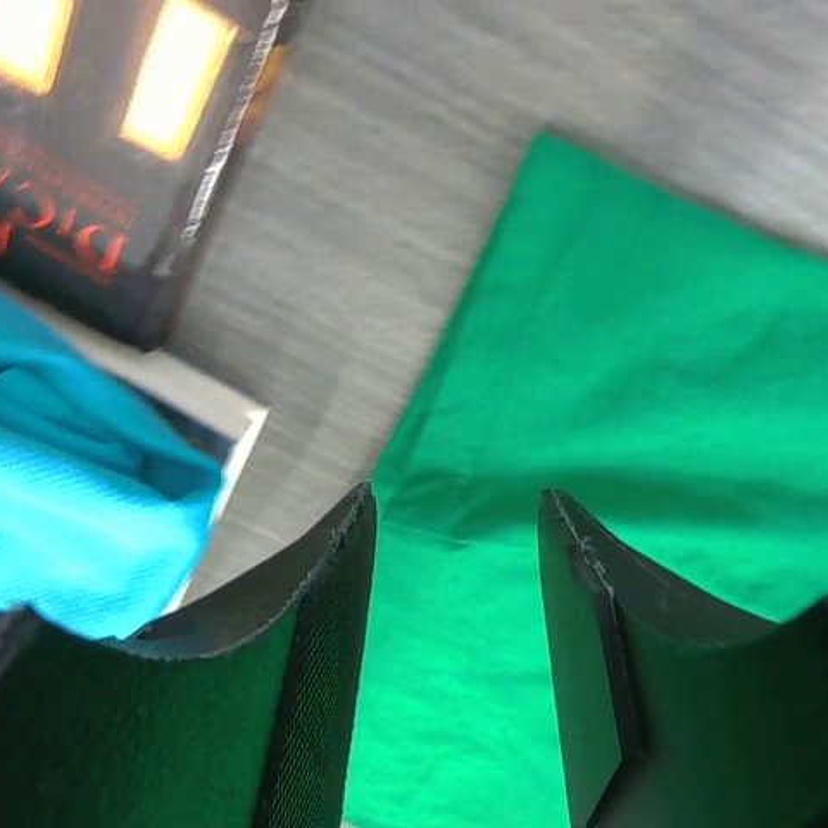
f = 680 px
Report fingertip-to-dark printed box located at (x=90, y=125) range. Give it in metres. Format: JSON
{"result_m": 0.129}
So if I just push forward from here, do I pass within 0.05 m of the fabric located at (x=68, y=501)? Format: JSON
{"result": false}
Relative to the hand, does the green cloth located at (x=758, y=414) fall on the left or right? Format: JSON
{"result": "right"}
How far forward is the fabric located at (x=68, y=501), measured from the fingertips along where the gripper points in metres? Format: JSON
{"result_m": 0.008}
